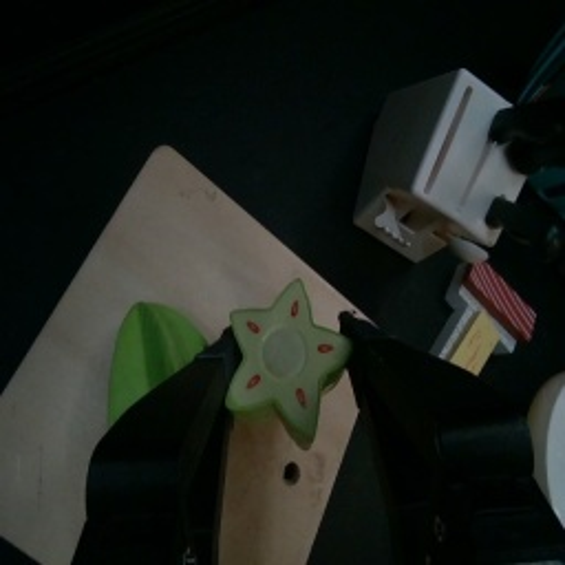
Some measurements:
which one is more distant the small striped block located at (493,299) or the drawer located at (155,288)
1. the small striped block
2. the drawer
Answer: 1. the small striped block
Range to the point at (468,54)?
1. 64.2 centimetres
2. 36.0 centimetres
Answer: 2. 36.0 centimetres
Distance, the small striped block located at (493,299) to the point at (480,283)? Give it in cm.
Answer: 1.6 centimetres
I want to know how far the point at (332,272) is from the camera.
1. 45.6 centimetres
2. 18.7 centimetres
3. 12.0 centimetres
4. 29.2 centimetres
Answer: 4. 29.2 centimetres
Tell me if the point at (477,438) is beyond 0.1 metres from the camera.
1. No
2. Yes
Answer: 1. No
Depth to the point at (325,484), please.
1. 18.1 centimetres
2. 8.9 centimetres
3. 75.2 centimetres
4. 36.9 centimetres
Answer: 1. 18.1 centimetres
